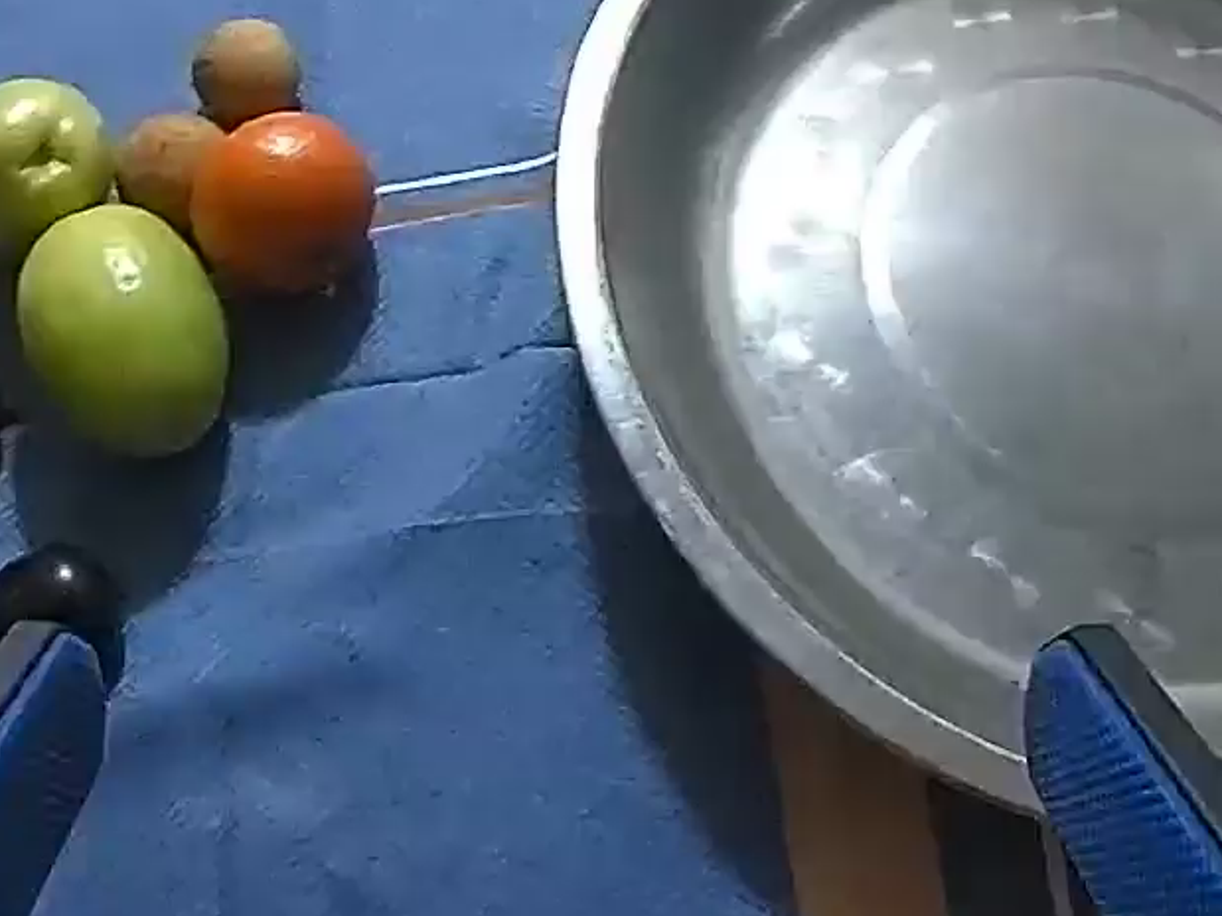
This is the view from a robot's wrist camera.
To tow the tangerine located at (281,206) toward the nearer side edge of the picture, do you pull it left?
yes
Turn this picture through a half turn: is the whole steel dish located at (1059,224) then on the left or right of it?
left
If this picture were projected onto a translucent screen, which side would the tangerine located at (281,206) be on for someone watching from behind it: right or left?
right
